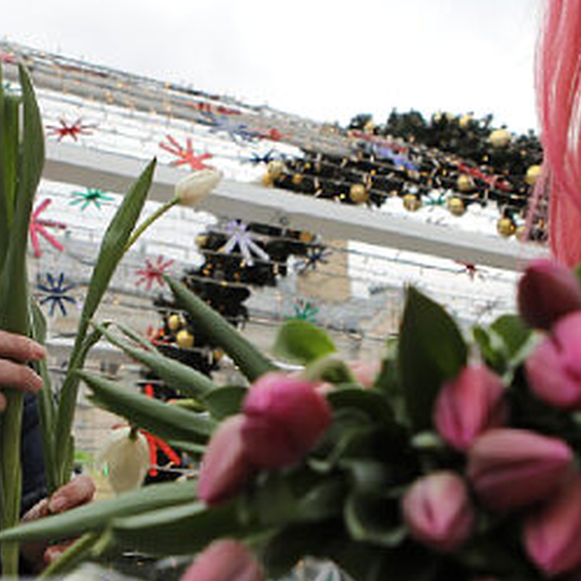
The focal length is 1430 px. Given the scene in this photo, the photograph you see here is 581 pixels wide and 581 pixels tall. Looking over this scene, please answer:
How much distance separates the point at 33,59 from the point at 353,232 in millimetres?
1422

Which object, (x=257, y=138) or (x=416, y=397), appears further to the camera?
(x=257, y=138)

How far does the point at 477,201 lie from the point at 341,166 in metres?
0.66

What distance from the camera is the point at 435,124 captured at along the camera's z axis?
6.57 metres

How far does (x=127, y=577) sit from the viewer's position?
73cm

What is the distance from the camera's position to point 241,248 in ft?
17.4

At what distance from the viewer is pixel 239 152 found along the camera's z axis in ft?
18.4

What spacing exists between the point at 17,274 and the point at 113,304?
321cm

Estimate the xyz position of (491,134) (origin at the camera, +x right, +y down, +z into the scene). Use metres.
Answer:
(0.92, -0.71, 6.47)

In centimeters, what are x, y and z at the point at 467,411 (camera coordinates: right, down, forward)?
(7, 5, 55)

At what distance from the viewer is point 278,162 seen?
18.5 feet

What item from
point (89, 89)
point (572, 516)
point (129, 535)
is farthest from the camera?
point (89, 89)

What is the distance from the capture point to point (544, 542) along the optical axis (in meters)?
0.52

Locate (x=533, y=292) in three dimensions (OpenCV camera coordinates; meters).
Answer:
(0.10, 0.00, 0.59)

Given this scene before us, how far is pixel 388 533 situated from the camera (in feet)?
1.89

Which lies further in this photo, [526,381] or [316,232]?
[316,232]

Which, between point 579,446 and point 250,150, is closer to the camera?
point 579,446

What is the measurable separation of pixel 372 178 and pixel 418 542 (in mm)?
5384

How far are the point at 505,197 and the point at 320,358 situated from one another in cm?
556

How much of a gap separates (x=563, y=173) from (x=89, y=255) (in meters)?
3.14

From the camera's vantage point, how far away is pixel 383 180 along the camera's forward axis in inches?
236

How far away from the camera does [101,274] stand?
4.98 ft

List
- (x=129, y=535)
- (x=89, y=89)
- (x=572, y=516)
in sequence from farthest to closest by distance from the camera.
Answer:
(x=89, y=89), (x=129, y=535), (x=572, y=516)
